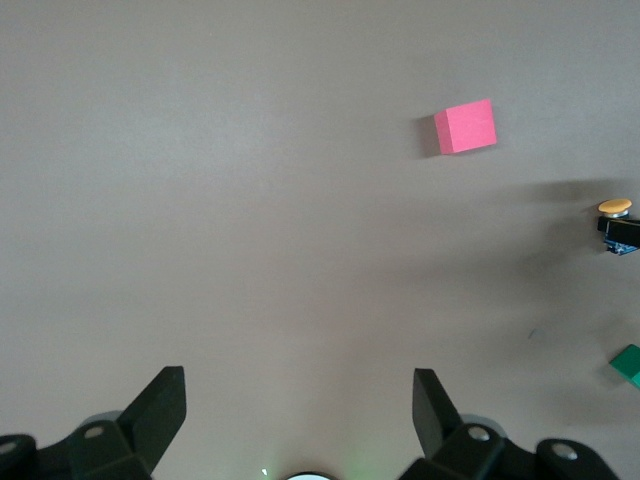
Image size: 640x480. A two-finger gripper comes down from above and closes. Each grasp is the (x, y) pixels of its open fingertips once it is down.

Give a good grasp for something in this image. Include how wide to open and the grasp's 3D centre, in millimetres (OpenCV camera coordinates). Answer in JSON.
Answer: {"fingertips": [[456, 98], [470, 157]], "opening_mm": 84, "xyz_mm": [196, -162, 541]}

